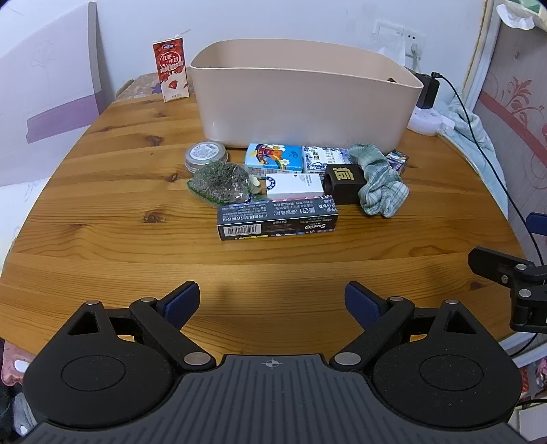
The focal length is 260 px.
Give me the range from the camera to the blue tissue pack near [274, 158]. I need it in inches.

It's about 11 in away.

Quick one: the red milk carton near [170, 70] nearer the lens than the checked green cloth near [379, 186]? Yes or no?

No

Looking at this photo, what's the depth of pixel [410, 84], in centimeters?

27 cm or so.

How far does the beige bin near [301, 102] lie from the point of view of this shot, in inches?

It's about 10 in away.

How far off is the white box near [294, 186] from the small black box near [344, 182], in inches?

The distance is about 2 in.

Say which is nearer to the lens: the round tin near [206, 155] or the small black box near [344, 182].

That would be the small black box.

